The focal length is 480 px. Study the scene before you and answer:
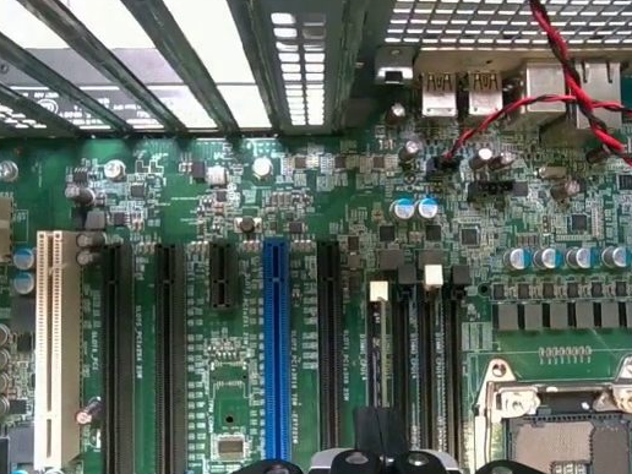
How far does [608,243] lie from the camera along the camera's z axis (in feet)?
0.631

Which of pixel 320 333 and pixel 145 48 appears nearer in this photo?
pixel 145 48

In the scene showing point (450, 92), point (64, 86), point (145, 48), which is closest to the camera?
point (145, 48)

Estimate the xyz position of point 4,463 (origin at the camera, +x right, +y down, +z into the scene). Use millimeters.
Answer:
(-118, 86, 186)

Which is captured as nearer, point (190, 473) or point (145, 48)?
point (145, 48)

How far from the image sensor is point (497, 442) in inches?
7.36

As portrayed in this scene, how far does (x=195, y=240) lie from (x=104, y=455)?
0.087m

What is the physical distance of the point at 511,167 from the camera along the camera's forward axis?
0.638 ft

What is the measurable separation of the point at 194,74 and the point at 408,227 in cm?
10.1

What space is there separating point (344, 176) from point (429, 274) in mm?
53

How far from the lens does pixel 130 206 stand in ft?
0.641

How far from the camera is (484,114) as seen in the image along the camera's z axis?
0.180 meters

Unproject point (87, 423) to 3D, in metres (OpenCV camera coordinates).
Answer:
(-0.089, 0.072, 0.190)

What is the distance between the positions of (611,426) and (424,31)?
0.169 metres

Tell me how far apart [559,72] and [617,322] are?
100 millimetres

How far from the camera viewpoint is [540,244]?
0.193 m

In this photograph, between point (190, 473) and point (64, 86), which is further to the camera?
point (190, 473)

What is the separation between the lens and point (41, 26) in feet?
0.367

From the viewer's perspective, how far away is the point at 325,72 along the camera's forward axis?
0.134 meters

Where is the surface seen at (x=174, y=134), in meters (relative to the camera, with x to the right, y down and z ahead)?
(-0.056, -0.041, 0.195)

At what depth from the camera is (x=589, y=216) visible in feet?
0.634

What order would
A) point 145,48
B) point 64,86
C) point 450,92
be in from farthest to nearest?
point 450,92, point 64,86, point 145,48

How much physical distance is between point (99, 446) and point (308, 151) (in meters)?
0.142
